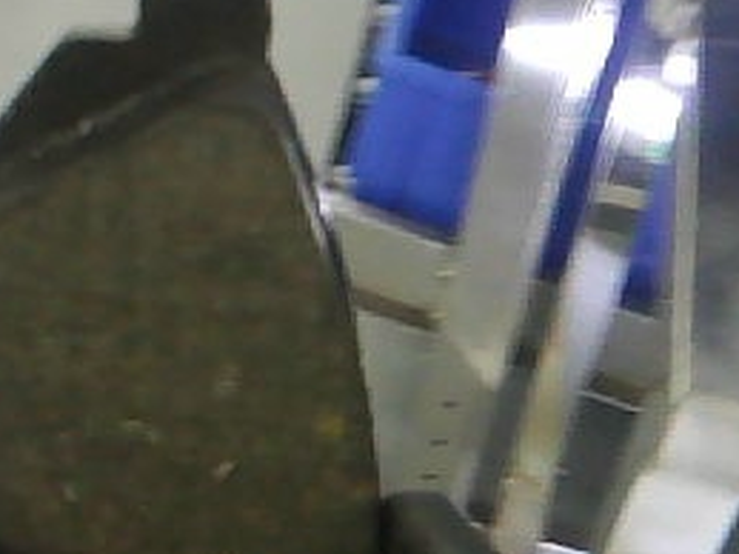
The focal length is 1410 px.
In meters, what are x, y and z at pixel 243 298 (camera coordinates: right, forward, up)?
(-0.010, 0.109, -0.002)

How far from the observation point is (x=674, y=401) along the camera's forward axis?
0.485 meters

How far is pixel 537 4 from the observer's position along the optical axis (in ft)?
3.137

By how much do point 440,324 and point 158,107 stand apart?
1.055m

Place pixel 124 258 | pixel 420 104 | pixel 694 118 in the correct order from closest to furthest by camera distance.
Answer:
pixel 124 258 → pixel 694 118 → pixel 420 104

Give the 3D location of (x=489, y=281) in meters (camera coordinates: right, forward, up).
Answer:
(0.092, 1.123, -0.003)

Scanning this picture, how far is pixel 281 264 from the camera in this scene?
0.358 ft

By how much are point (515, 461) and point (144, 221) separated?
1.081 metres

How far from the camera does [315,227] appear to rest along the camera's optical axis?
118 millimetres

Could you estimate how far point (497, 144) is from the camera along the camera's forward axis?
103.8 centimetres

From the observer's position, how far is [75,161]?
0.108m

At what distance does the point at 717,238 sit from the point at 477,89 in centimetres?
57.6

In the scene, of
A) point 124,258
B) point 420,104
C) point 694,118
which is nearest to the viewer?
point 124,258

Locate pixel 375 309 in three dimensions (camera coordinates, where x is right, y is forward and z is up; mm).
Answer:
(4, 1233, -28)

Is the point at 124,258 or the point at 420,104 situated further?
the point at 420,104

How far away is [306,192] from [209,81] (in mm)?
13

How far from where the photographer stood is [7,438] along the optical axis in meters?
0.106

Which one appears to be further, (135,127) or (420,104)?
(420,104)

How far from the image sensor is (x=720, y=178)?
57.2 cm

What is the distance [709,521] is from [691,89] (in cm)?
19.5

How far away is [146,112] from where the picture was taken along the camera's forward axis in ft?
0.357

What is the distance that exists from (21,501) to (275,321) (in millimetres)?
24
